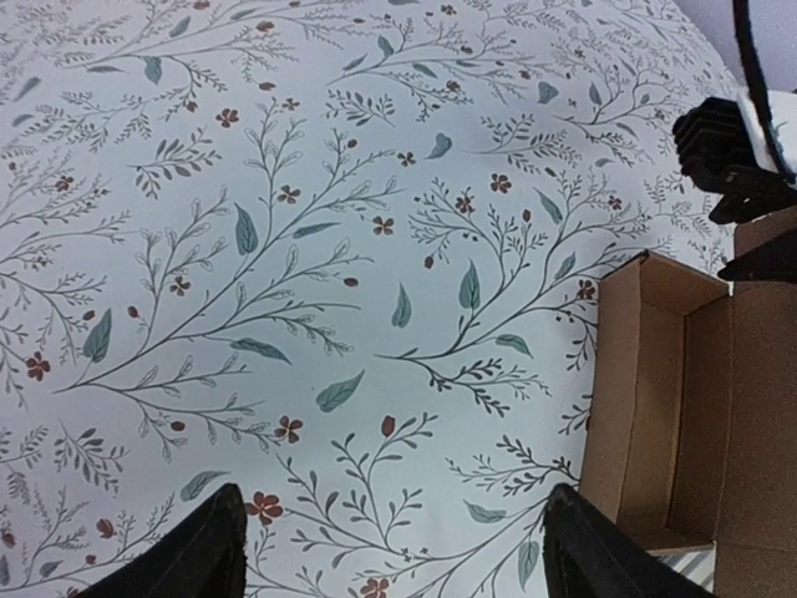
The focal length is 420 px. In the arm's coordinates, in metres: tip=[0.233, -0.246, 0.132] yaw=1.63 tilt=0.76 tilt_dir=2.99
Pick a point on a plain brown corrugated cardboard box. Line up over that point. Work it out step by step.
Plain brown corrugated cardboard box: pixel (690, 457)
Going straight down, the gripper lands at: (347, 461)
Offset right in the picture ≈ 0.239 m
Offset up in the picture ≈ -0.018 m
Picture right, in the arm's axes = (cos(yaw), sin(yaw)) = (cos(1.63), sin(1.63)) = (-0.059, 0.998)
Picture up, in the arm's axes = (-sin(yaw), cos(yaw)) = (-0.998, -0.059)
Move = offset right × picture right + offset up × picture up = 0.239 × (-0.059, 0.998) + (-0.018) × (-0.998, -0.059) = (0.004, 0.240) m
Target = tip + move = (0.233, -0.246) + (0.004, 0.240) = (0.237, -0.006) m
Distance to move = √(0.004² + 0.240²) = 0.240 m
Lined up before the move (within 0.02 m)? 0.240 ≥ 0.02, so no
